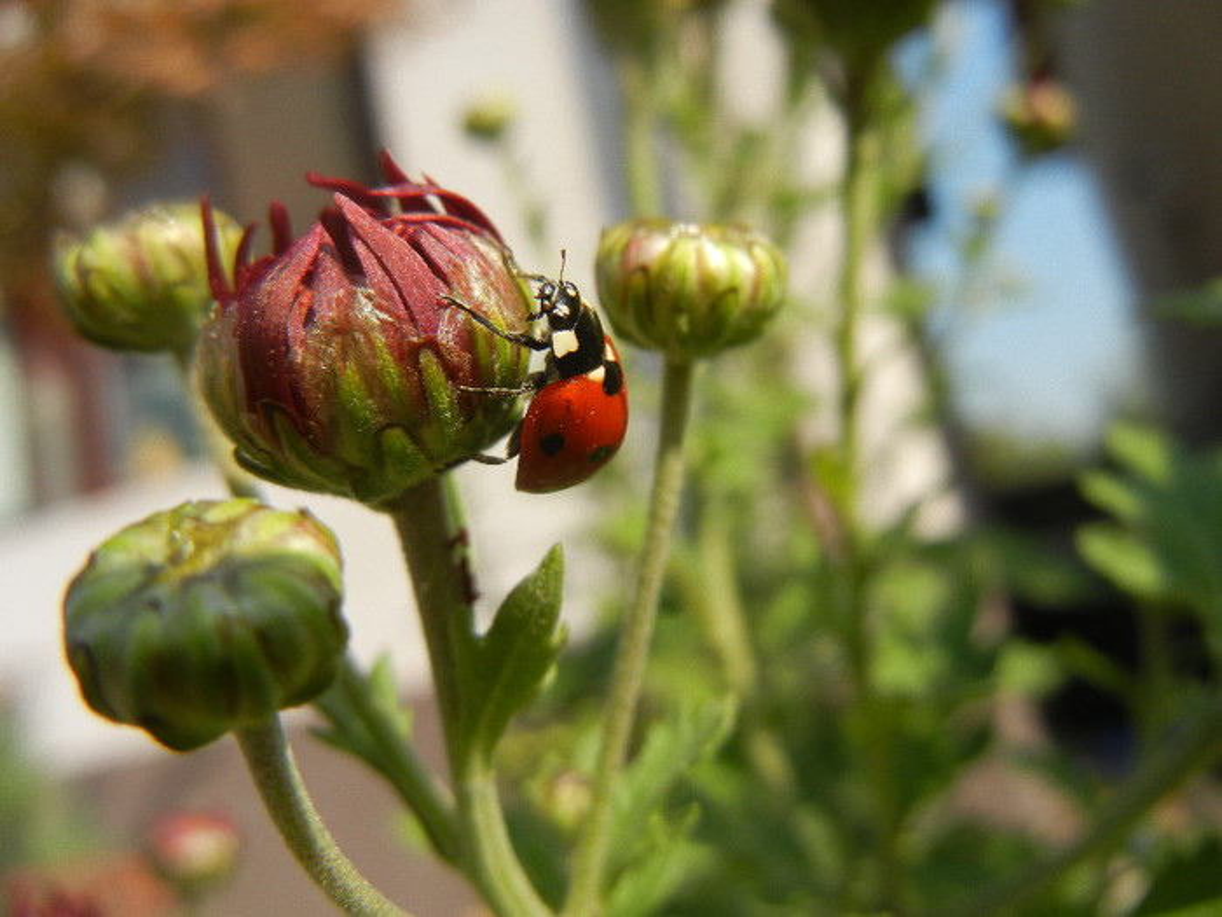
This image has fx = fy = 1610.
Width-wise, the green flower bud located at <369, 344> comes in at 10 millimetres.
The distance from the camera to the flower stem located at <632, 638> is 57 millimetres.
